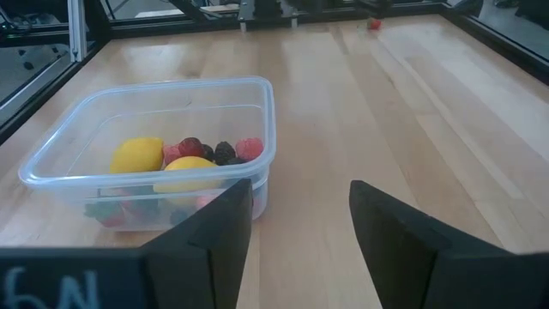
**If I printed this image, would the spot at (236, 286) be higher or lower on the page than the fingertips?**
lower

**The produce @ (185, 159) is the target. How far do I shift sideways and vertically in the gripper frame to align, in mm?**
85 left; 29 down

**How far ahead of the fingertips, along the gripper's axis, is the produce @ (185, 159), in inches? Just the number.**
4.8

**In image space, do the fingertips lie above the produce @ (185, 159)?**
no

